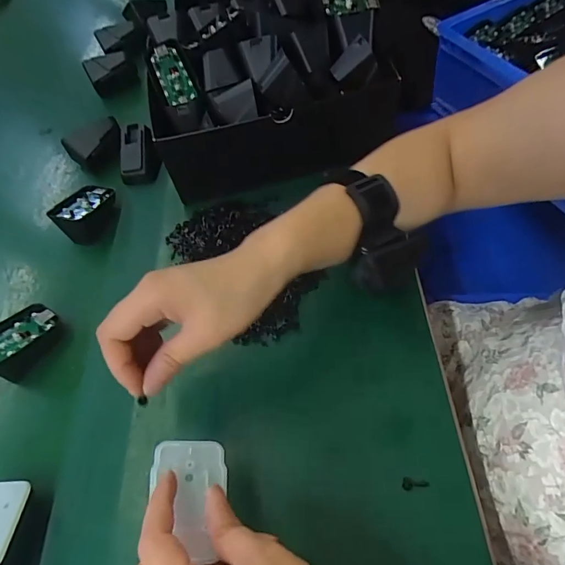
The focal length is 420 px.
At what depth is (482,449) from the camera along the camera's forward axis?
0.345m

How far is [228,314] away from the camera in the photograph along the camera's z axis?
0.862ft

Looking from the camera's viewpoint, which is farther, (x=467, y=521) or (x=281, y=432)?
(x=281, y=432)

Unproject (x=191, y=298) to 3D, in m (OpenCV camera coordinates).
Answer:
(-0.055, 0.010, 0.255)

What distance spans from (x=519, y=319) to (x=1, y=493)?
1.505 feet

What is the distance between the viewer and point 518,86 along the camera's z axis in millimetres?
291

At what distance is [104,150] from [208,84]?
0.162 m

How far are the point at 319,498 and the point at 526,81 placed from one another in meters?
0.321

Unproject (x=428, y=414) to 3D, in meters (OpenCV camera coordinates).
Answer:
(0.107, 0.096, 0.306)

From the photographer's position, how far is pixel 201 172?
420 millimetres

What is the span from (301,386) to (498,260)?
0.397 meters

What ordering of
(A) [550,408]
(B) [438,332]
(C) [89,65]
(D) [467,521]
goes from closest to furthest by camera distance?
(D) [467,521] → (A) [550,408] → (B) [438,332] → (C) [89,65]

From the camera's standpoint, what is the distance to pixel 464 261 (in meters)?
0.599

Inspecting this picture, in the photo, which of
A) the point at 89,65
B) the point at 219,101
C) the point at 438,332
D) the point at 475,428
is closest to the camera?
the point at 475,428

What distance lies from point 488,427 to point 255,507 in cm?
19.8

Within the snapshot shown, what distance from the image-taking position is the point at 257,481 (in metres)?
0.300

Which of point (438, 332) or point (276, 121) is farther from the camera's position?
point (438, 332)

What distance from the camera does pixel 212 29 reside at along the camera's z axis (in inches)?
16.91

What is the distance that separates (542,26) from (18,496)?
86.0 centimetres

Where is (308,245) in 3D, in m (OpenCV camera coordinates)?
(0.017, -0.025, 0.285)

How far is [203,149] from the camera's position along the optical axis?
15.66 inches

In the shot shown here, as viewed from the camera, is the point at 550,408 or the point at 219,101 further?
the point at 219,101

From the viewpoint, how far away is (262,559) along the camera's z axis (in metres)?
0.203
